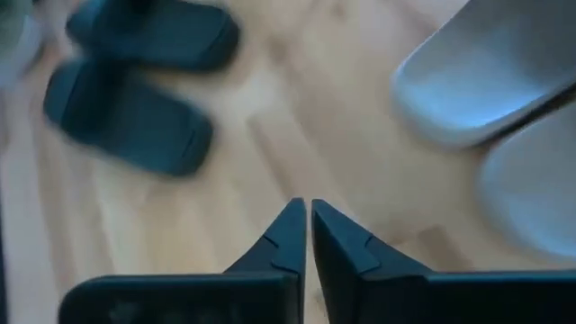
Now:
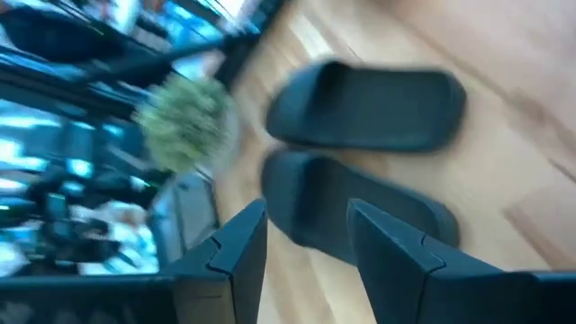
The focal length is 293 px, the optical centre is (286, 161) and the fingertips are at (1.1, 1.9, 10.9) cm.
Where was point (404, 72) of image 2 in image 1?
[197, 4]
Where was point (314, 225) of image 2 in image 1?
[102, 130]
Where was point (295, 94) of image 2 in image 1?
[96, 0]
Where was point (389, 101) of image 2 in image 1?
[181, 25]
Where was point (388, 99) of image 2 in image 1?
[181, 23]
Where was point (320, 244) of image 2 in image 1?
[103, 144]
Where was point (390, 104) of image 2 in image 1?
[181, 28]
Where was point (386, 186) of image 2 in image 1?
[166, 94]
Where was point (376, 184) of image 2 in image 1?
[158, 94]
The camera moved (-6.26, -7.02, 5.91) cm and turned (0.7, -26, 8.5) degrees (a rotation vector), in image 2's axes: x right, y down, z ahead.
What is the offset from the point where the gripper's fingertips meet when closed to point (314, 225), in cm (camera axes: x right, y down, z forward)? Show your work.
Match in image 1: (102, 130)
Lens distortion: small
With the camera's turn undone = (102, 130) rotated by (-0.7, 26, -8.5) degrees = (252, 152)
Parallax in y = 152 - 225 = -73 px
Pixels from centre = 152 - 161 = -9 px
Depth = (focal length × move down - pixels from centre × move ahead) / parallax = (293 × (-7.02) - (-9) × 5.91) / (-73) = (-2056.86 - (-53.19)) / (-73) = -2003.67 / (-73) = 27.4 cm
Right of the camera = (x - centre x) × depth / focal length = (314 - 286) × 27.4 / 293 = 2.6 cm
Down from the camera = (y - centre y) × depth / focal length = (225 - 161) × 27.4 / 293 = 6.0 cm
From the fingertips = (right, down, depth) - fingertips = (2.6, 6.0, 27.4) - (1.1, 1.9, 10.9) = (1.5, 4.1, 16.5) cm
Between the fingers? no
